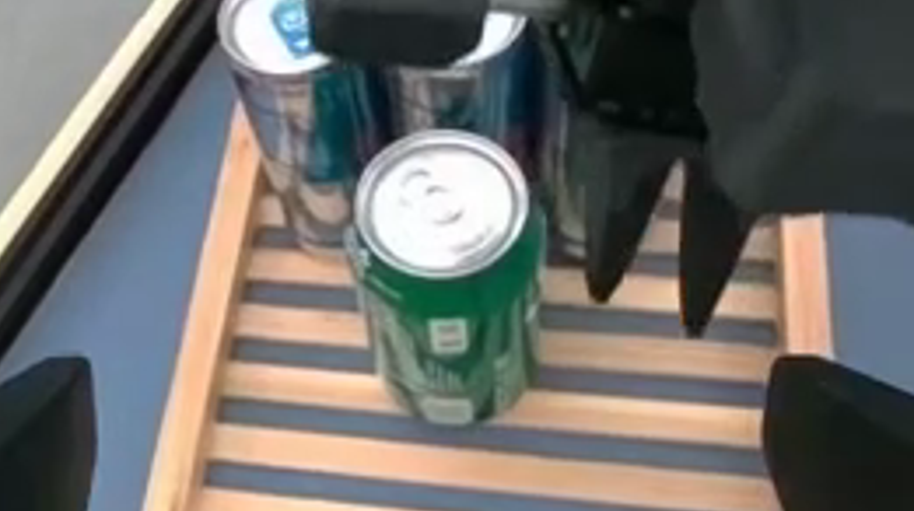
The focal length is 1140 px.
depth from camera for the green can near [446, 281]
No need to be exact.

Approx. 0.35 meters.

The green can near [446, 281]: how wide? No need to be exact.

Approx. 0.06 meters.

